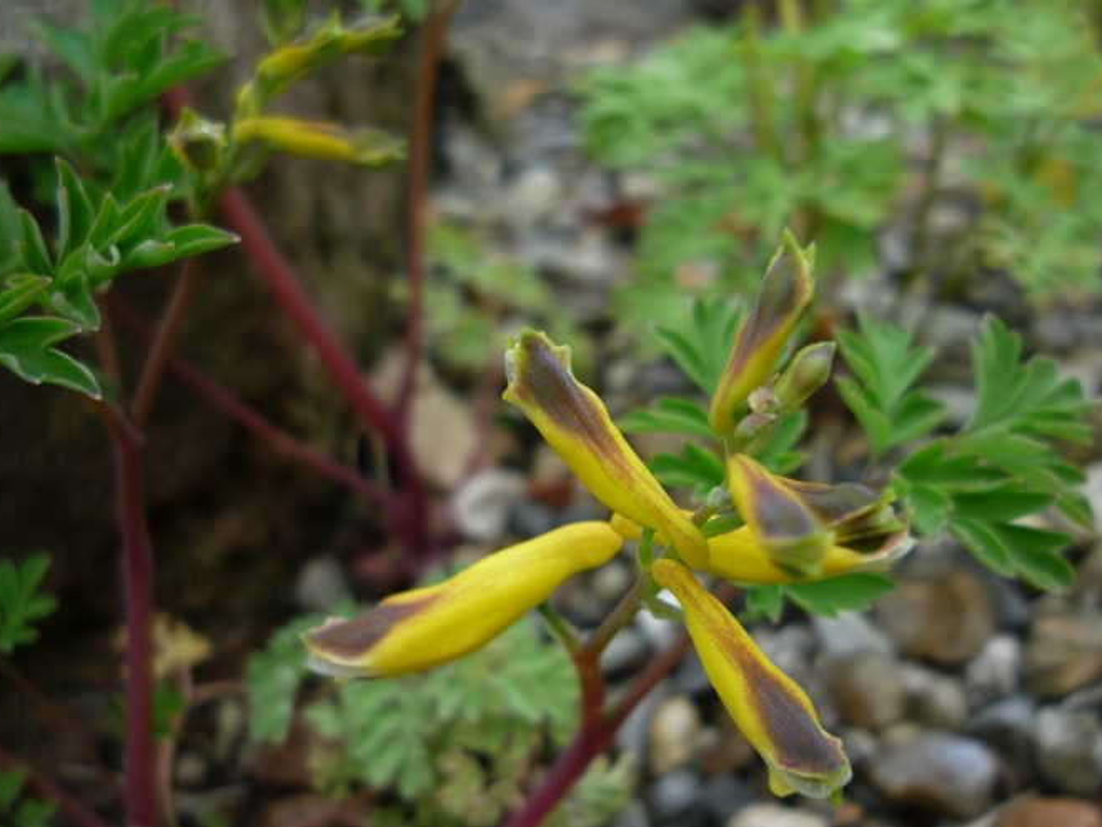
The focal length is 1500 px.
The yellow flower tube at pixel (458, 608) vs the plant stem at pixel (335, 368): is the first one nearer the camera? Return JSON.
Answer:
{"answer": true}
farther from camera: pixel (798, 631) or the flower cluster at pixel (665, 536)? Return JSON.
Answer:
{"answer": "pixel (798, 631)"}
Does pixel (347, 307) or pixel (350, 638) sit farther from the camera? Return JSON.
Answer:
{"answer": "pixel (347, 307)"}
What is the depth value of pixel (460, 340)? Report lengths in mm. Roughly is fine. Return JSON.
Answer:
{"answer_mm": 146}
